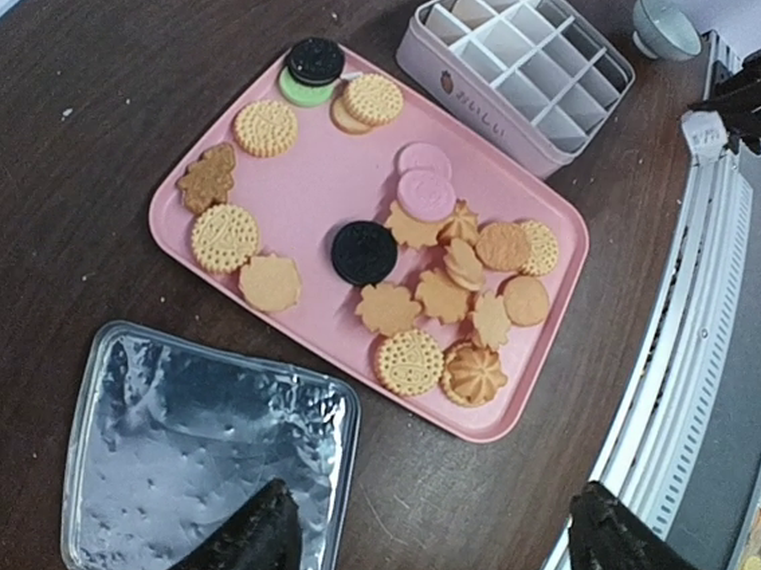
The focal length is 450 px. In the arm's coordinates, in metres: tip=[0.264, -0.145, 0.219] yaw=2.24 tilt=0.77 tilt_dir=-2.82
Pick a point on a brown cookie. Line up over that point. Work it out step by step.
Brown cookie: pixel (387, 307)
Where the gripper would land: (338, 438)
Error right in the image ≈ 0.028 m
Error up in the image ≈ 0.089 m
Image right, in the arm's axes = (cos(yaw), sin(yaw)) = (cos(2.24), sin(2.24)) = (-0.620, 0.784)
Image up, in the arm's axes = (-sin(yaw), cos(yaw)) = (-0.784, -0.620)
Move = error right · image right + error up · image up = 0.028 · (-0.620, 0.784) + 0.089 · (-0.784, -0.620) = (-0.087, -0.033) m
Goal = tip + move = (0.264, -0.145) + (-0.087, -0.033) = (0.177, -0.178) m
Length of the move = √((-0.087)² + (-0.033)²) = 0.093 m
Lined up before the move (within 0.02 m)? 0.093 ≥ 0.02, so no
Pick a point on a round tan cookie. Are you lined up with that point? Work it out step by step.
Round tan cookie: pixel (226, 236)
Where the gripper would land: (338, 438)
Error right in the image ≈ -0.085 m
Error up in the image ≈ 0.127 m
Image right, in the arm's axes = (cos(yaw), sin(yaw)) = (cos(2.24), sin(2.24)) = (-0.620, 0.784)
Image up, in the arm's axes = (-sin(yaw), cos(yaw)) = (-0.784, -0.620)
Move = error right · image right + error up · image up = -0.085 · (-0.620, 0.784) + 0.127 · (-0.784, -0.620) = (-0.047, -0.145) m
Goal = tip + move = (0.264, -0.145) + (-0.047, -0.145) = (0.217, -0.290) m
Length of the move = √((-0.047)² + (-0.145)²) = 0.152 m
Lined up (within 0.02 m)? 0.152 ≥ 0.02, so no
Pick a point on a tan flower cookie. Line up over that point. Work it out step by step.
Tan flower cookie: pixel (443, 299)
Where the gripper would land: (338, 438)
Error right in the image ≈ 0.068 m
Error up in the image ≈ 0.097 m
Image right, in the arm's axes = (cos(yaw), sin(yaw)) = (cos(2.24), sin(2.24)) = (-0.620, 0.784)
Image up, in the arm's axes = (-sin(yaw), cos(yaw)) = (-0.784, -0.620)
Move = error right · image right + error up · image up = 0.068 · (-0.620, 0.784) + 0.097 · (-0.784, -0.620) = (-0.118, -0.007) m
Goal = tip + move = (0.264, -0.145) + (-0.118, -0.007) = (0.146, -0.152) m
Length of the move = √((-0.118)² + (-0.007)²) = 0.118 m
Lined up before the move (within 0.02 m)? 0.118 ≥ 0.02, so no
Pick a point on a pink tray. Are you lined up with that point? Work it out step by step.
Pink tray: pixel (336, 179)
Where the gripper would land: (338, 438)
Error right in the image ≈ -0.012 m
Error up in the image ≈ 0.185 m
Image right, in the arm's axes = (cos(yaw), sin(yaw)) = (cos(2.24), sin(2.24)) = (-0.620, 0.784)
Image up, in the arm's axes = (-sin(yaw), cos(yaw)) = (-0.784, -0.620)
Move = error right · image right + error up · image up = -0.012 · (-0.620, 0.784) + 0.185 · (-0.784, -0.620) = (-0.138, -0.124) m
Goal = tip + move = (0.264, -0.145) + (-0.138, -0.124) = (0.126, -0.269) m
Length of the move = √((-0.138)² + (-0.124)²) = 0.186 m
Lined up (within 0.02 m)? 0.186 ≥ 0.02, so no
